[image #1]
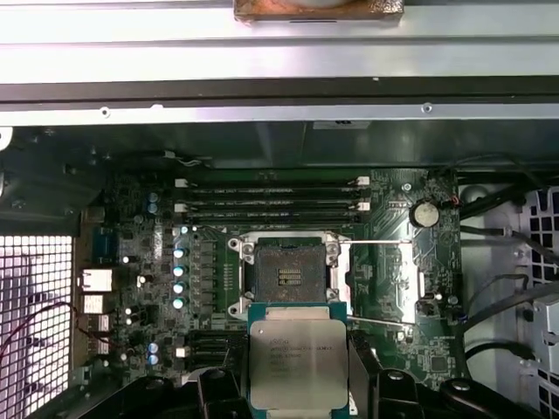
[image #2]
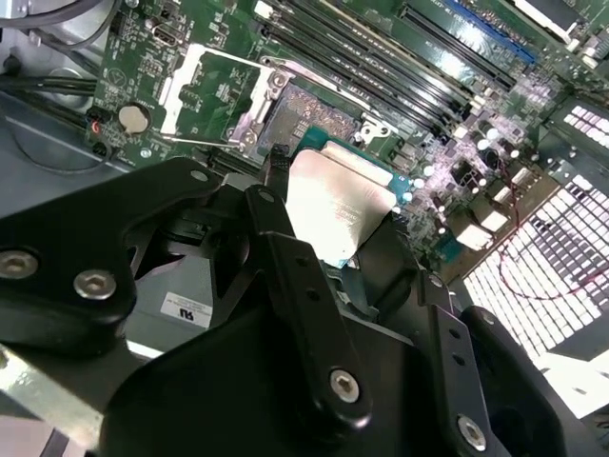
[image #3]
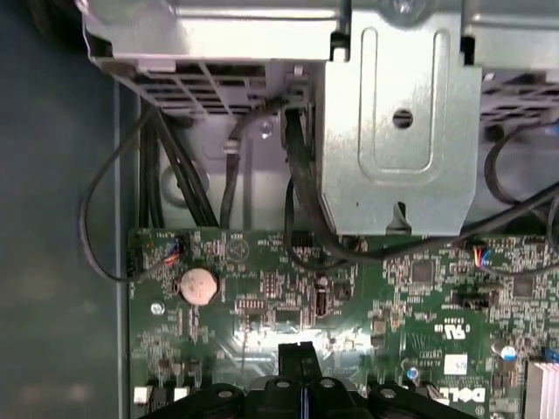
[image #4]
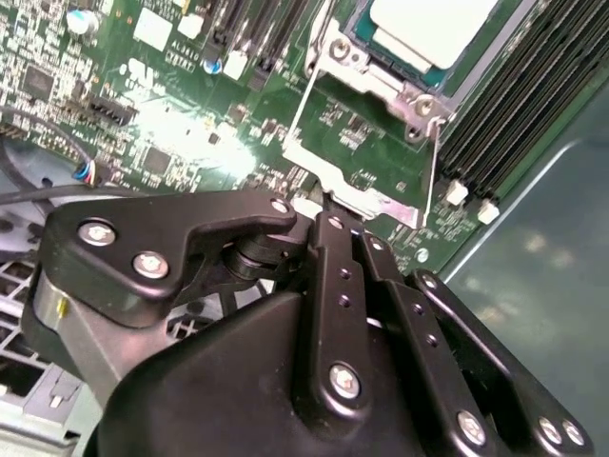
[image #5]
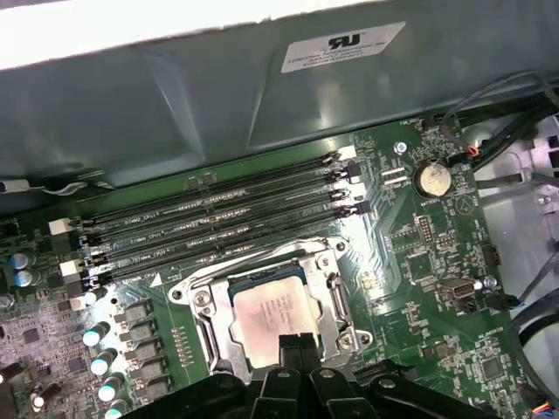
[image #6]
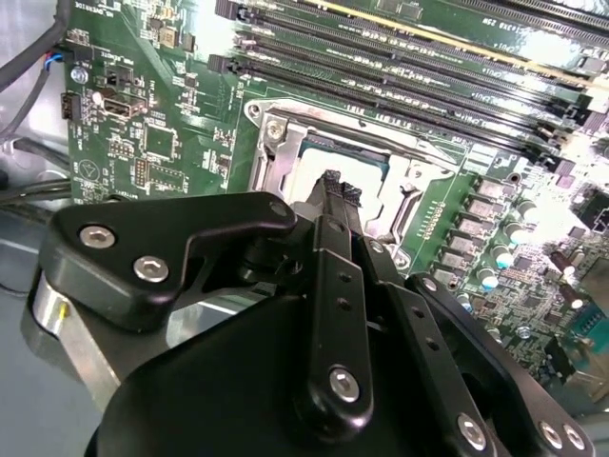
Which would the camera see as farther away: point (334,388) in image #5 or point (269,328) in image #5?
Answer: point (269,328) in image #5
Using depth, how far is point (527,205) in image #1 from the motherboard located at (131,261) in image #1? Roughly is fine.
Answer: 34 centimeters
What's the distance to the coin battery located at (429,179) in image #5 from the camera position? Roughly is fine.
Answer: 20 centimeters
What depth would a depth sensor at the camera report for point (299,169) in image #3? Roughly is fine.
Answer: 12 centimeters
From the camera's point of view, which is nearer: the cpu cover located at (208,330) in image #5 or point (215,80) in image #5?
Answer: point (215,80) in image #5
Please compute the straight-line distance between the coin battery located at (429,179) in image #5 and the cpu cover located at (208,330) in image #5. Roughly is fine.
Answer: 15 centimeters
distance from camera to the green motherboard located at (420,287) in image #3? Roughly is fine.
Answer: 19 centimeters
